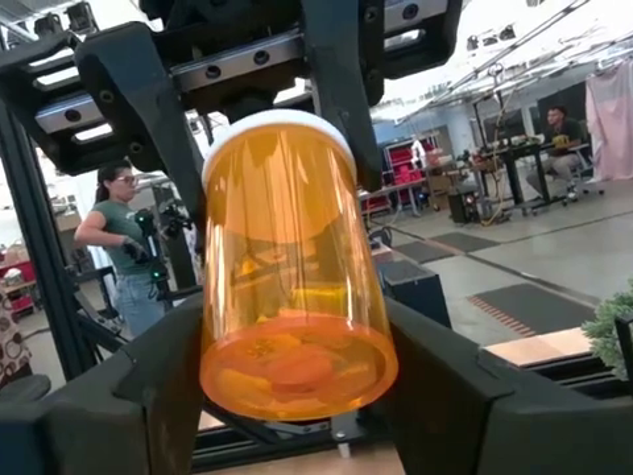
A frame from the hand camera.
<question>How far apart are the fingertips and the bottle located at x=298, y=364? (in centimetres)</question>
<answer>2.9</answer>
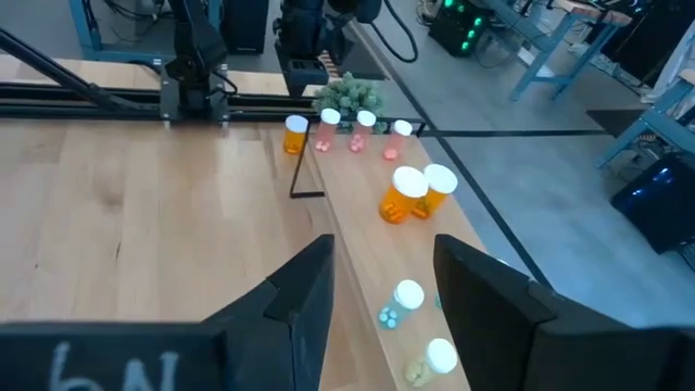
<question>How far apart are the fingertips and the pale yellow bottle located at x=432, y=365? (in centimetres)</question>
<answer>23.7</answer>
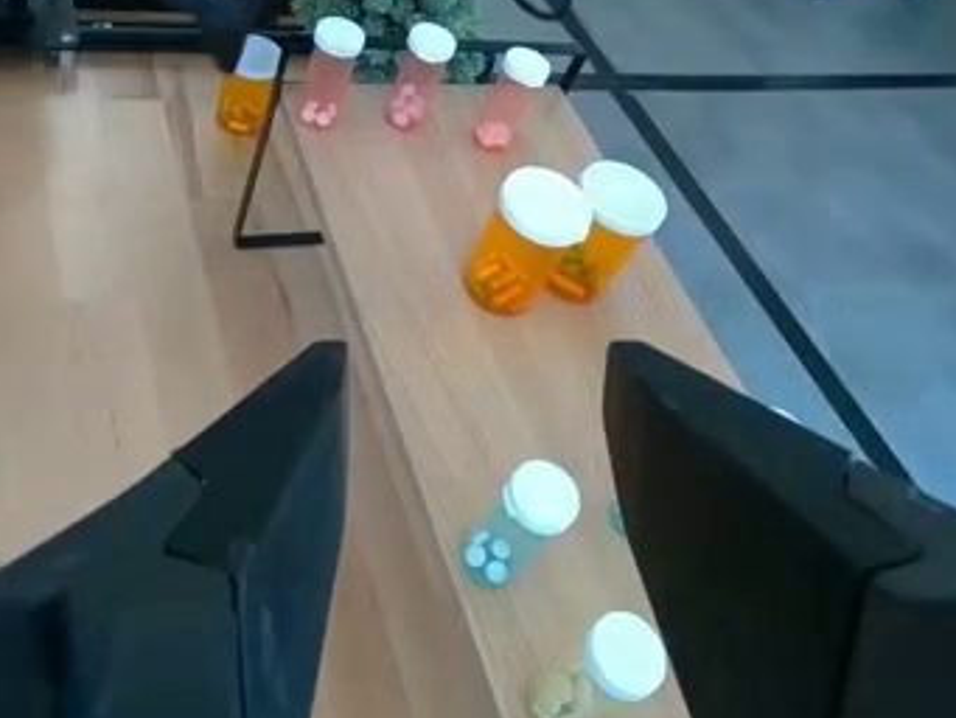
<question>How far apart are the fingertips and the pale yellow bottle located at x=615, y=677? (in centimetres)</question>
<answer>23.6</answer>
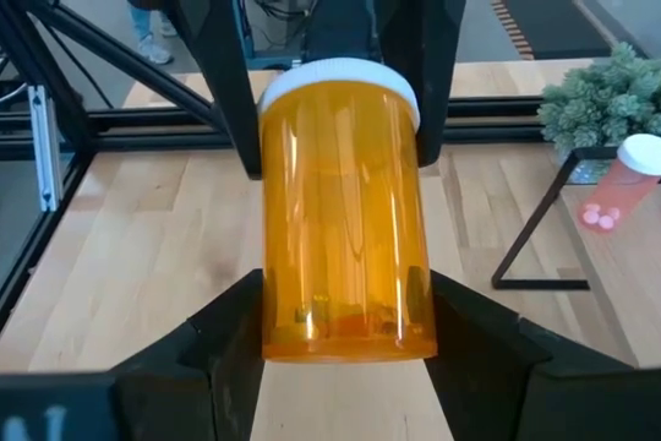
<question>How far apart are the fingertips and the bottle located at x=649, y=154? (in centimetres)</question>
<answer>20.8</answer>
